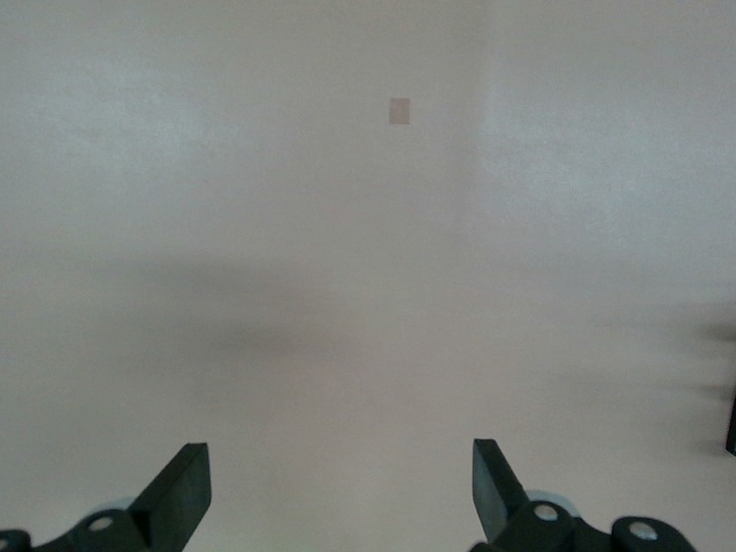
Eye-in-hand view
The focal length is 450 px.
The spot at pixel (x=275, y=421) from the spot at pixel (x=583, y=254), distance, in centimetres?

45.1 centimetres.

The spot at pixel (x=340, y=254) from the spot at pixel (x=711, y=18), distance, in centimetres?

49.3 centimetres.

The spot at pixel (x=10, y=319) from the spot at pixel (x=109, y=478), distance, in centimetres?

25.9 centimetres.

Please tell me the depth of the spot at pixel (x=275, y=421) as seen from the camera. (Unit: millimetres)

600 millimetres.

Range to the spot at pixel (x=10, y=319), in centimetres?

59.7 centimetres.

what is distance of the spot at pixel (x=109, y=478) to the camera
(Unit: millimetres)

628 millimetres.

